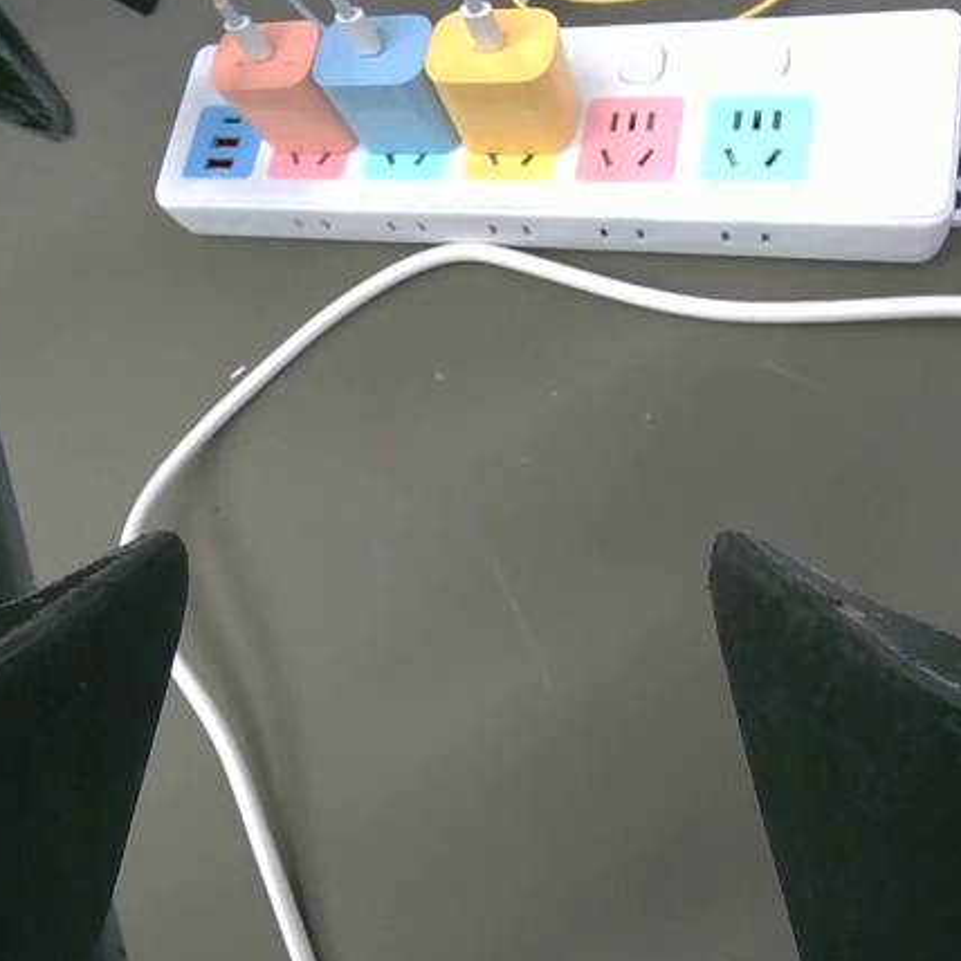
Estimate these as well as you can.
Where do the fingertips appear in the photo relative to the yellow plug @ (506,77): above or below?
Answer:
below
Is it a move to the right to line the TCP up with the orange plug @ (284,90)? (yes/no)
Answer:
no
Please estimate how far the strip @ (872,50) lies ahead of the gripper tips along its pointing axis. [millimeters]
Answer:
198 mm
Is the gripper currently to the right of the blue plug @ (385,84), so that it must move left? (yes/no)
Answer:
yes
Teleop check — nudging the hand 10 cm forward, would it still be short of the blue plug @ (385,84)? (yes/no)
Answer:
yes
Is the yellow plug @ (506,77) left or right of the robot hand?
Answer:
right
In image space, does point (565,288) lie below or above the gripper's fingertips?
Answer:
above
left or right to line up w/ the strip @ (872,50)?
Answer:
right
